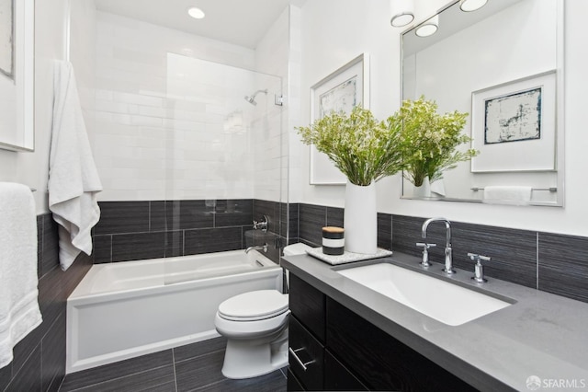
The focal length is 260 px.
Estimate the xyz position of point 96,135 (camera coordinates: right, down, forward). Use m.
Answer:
(-1.85, -0.56, 2.45)

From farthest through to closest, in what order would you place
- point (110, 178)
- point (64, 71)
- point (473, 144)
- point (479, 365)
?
point (110, 178) → point (64, 71) → point (473, 144) → point (479, 365)

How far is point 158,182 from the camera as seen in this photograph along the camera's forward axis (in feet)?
8.71

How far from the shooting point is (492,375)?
17.8 inches

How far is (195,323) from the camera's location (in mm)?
2041

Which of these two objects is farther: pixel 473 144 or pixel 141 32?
pixel 141 32

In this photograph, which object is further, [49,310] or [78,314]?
[78,314]

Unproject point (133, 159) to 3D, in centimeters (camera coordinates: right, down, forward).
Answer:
(-158, -36, 258)

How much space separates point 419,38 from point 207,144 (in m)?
1.99

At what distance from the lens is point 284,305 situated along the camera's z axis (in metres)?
1.73

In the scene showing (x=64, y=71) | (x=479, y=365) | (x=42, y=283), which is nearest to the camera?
(x=479, y=365)

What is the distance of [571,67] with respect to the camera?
0.82 metres

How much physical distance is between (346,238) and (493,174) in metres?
0.66

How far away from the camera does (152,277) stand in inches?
99.6

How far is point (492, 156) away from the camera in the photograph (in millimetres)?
1010

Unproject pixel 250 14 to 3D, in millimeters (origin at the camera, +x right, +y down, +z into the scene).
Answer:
(-416, -1730, 2494)

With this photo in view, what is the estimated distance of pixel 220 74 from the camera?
8.35 ft

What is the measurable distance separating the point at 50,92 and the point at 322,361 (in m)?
1.93

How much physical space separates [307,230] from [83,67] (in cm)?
225

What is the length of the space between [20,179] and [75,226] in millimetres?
431

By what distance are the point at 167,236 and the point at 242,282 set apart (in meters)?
0.87

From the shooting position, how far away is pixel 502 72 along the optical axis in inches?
38.8

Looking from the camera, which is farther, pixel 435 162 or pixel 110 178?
pixel 110 178
